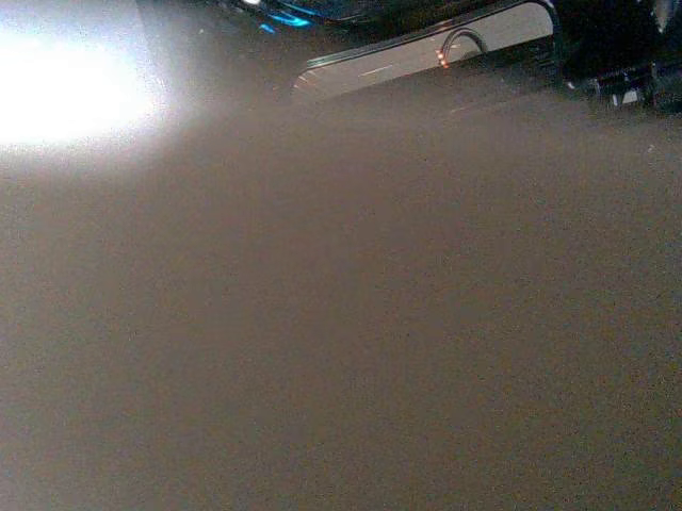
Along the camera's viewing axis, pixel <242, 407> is 86 mm out.
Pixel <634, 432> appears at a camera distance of 80 mm.
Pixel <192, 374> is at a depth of 89 mm.
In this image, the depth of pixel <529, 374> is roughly 91 mm.
